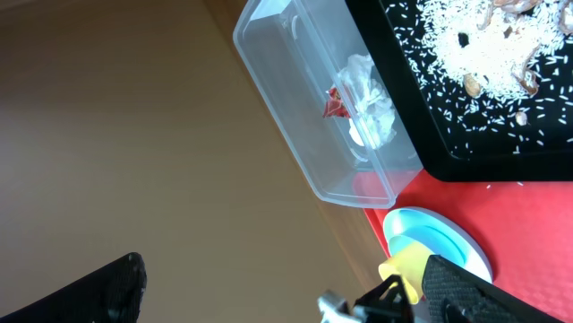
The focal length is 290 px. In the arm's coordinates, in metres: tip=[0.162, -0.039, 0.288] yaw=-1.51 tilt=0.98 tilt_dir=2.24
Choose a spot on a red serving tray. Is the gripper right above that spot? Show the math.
Red serving tray: pixel (516, 218)
Going straight down, the gripper lands: right of the picture
Offset right in the picture ~ 0.079 m, after correcting for the viewing angle (in raw pixels, the point is left of the landing spot)
Offset up in the picture ~ -0.221 m
Picture right, in the arm's axes = (cos(yaw), sin(yaw)) = (cos(-1.51), sin(-1.51)) = (0.061, -0.998)
Picture up, in the arm's axes = (-sin(yaw), cos(yaw)) = (0.998, 0.061)
Move = offset right * picture right + offset up * picture up = 0.079 * (0.061, -0.998) + (-0.221) * (0.998, 0.061) = (-0.216, -0.092) m
Target = tip + move = (0.162, -0.039) + (-0.216, -0.092) = (-0.054, -0.131) m
Length of the move = sqrt((-0.216)**2 + (-0.092)**2) = 0.235 m
Lined up (within 0.02 m)? 0.235 >= 0.02, so no
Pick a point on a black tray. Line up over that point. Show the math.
Black tray: pixel (482, 161)
Going straight down, the gripper lands: right of the picture
Offset right in the picture ~ 0.010 m, after correcting for the viewing angle (in raw pixels, the point is left of the landing spot)
Offset up in the picture ~ -0.175 m
Picture right, in the arm's axes = (cos(yaw), sin(yaw)) = (cos(-1.51), sin(-1.51)) = (0.061, -0.998)
Picture up, in the arm's axes = (-sin(yaw), cos(yaw)) = (0.998, 0.061)
Move = offset right * picture right + offset up * picture up = 0.010 * (0.061, -0.998) + (-0.175) * (0.998, 0.061) = (-0.174, -0.021) m
Target = tip + move = (0.162, -0.039) + (-0.174, -0.021) = (-0.012, -0.060) m
Length of the move = sqrt((-0.174)**2 + (-0.021)**2) = 0.175 m
Lined up before the move (within 0.02 m)? 0.175 >= 0.02, so no
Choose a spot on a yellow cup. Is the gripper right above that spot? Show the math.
Yellow cup: pixel (405, 265)
Going straight down, the gripper lands: right of the picture
Offset right in the picture ~ 0.030 m, after correcting for the viewing angle (in raw pixels, the point is left of the landing spot)
Offset up in the picture ~ -0.351 m
Picture right, in the arm's axes = (cos(yaw), sin(yaw)) = (cos(-1.51), sin(-1.51)) = (0.061, -0.998)
Picture up, in the arm's axes = (-sin(yaw), cos(yaw)) = (0.998, 0.061)
Move = offset right * picture right + offset up * picture up = 0.030 * (0.061, -0.998) + (-0.351) * (0.998, 0.061) = (-0.348, -0.051) m
Target = tip + move = (0.162, -0.039) + (-0.348, -0.051) = (-0.186, -0.090) m
Length of the move = sqrt((-0.348)**2 + (-0.051)**2) = 0.352 m
Lined up (within 0.02 m)? 0.352 >= 0.02, so no
